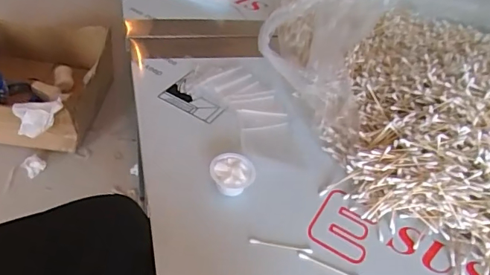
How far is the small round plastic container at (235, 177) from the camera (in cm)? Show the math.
Opposite edges: (209, 172), (255, 172)
Real size ≈ 5.7 cm
Size in pixels = 255 − 209 = 46 px
Focal length ≈ 450 px
Distance from the camera = focal length × real size / size in pixels = 450 × 5.7 / 46 = 55.8 cm
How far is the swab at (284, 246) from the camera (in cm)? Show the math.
Opposite edges: (248, 240), (312, 251)
Real size ≈ 7.3 cm
Size in pixels = √((312 − 248)² + (251 − 240)²) = 65 px
Distance from the camera = focal length × real size / size in pixels = 450 × 7.3 / 65 = 50.5 cm
